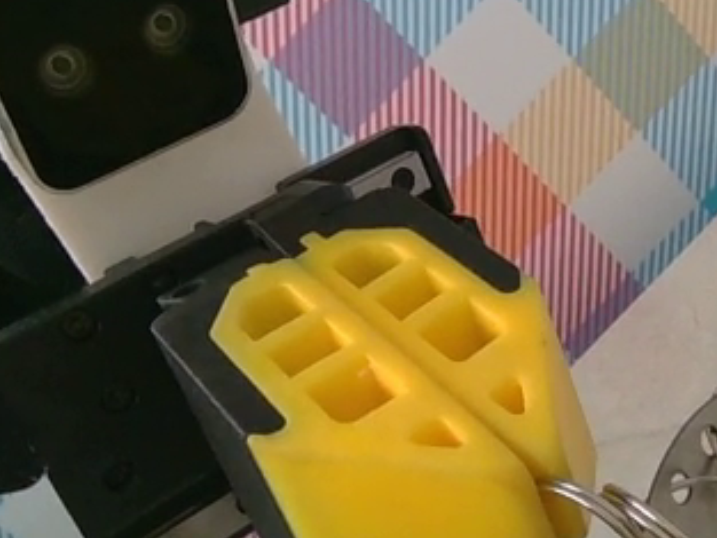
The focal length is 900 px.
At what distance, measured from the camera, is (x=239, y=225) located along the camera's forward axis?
168 millimetres

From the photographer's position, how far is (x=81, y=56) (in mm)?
143

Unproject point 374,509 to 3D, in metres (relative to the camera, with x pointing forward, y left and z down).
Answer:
(0.118, -0.002, 0.031)

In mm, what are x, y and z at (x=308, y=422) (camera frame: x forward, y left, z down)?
(123, 7, 21)

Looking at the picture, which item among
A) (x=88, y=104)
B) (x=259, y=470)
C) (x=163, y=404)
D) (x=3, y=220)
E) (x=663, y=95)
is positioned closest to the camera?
(x=259, y=470)

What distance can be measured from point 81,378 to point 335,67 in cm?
57.8

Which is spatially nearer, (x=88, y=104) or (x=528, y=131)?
(x=88, y=104)

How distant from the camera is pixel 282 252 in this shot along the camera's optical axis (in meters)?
0.155

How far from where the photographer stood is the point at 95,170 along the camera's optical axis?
155mm

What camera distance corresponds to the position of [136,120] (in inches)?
6.08

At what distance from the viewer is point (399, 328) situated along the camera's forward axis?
0.135 meters

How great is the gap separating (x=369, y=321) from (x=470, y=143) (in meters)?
0.617

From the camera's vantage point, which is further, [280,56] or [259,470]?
[280,56]

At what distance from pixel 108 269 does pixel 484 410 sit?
0.278 ft

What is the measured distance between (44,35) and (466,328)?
0.078m

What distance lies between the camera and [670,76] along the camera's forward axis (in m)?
0.747

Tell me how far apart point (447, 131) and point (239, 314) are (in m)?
0.610

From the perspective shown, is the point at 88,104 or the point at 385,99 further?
the point at 385,99

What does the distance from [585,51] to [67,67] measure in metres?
0.651

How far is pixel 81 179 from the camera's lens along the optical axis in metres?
0.154

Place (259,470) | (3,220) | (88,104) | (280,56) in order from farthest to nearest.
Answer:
(280,56) > (3,220) > (88,104) > (259,470)

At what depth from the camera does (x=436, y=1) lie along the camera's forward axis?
70.8cm

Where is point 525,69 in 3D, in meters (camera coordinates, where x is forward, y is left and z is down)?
(0.730, -0.137, -0.163)
